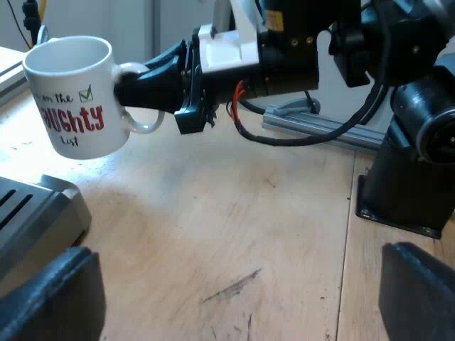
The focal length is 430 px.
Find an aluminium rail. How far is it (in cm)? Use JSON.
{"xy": [319, 128], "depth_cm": 57.5}
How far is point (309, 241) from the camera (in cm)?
44.2
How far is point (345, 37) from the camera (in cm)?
34.3
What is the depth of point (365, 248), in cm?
44.4
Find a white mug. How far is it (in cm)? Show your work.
Location: (71, 99)
Endpoints: (72, 36), (117, 149)
Apparent span = √((117 - 72)² + (149 - 36)²) = 122 px
Actual span ≈ 11.6 cm
Distance from the camera = focal length × actual span / apparent span = 430 × 11.6 / 122 = 40.9 cm
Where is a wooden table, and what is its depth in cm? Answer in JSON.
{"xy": [234, 220], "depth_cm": 45.1}
